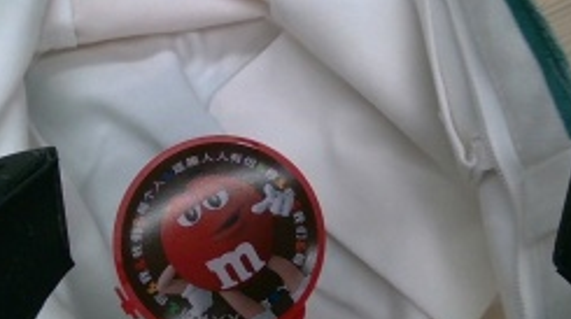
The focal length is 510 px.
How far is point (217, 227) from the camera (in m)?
0.153
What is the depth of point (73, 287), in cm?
20.7
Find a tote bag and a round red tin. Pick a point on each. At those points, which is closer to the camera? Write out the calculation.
Tote bag: pixel (341, 61), depth ≈ 21.9 cm
Round red tin: pixel (220, 240), depth ≈ 15.2 cm
Depths: 15.2 < 21.9
Answer: round red tin
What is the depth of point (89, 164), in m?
0.233
